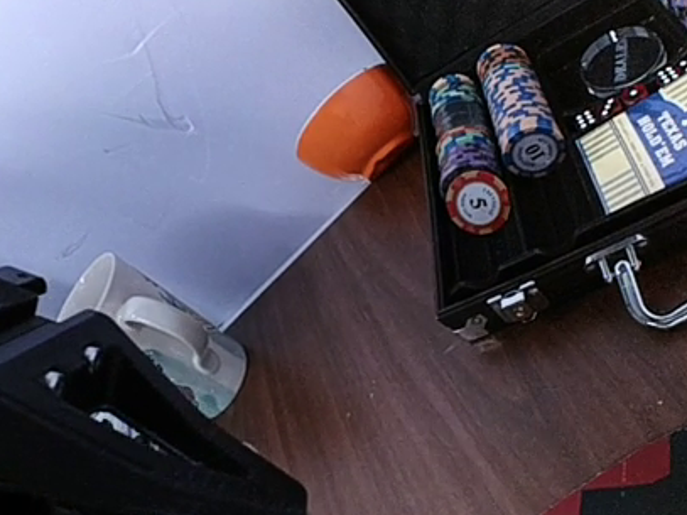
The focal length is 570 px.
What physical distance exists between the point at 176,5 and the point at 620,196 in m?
0.360

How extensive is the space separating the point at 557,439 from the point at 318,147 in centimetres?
29.0

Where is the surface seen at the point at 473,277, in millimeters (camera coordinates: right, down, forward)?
(75, 11, 326)

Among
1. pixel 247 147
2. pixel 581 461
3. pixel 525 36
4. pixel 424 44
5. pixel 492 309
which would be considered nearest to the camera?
pixel 581 461

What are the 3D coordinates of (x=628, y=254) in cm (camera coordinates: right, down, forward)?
(13.4, -0.3, 24.8)

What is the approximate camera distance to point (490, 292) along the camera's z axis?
0.941 ft

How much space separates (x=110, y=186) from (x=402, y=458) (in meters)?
0.354

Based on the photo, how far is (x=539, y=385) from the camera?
0.904 feet

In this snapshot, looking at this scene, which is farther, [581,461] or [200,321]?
[200,321]

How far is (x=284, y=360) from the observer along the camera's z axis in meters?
0.430

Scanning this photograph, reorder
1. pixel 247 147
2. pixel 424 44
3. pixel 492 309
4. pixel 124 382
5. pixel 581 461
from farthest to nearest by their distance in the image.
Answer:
pixel 247 147 > pixel 424 44 > pixel 492 309 > pixel 581 461 > pixel 124 382

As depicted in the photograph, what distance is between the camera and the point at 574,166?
1.012 feet

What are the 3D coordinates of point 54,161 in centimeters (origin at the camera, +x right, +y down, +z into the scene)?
(-25.6, -8.9, 46.4)

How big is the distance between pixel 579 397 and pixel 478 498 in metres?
0.069

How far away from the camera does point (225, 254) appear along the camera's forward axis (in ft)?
1.816

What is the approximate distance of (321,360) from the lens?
400mm

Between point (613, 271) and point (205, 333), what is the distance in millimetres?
278

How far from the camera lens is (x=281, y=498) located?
0.120m

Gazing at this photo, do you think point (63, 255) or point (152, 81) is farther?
point (63, 255)

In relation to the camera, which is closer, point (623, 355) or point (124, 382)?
point (124, 382)

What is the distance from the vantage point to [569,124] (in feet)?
1.078

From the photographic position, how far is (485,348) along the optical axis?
311 millimetres

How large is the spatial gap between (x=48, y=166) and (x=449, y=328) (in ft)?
1.221
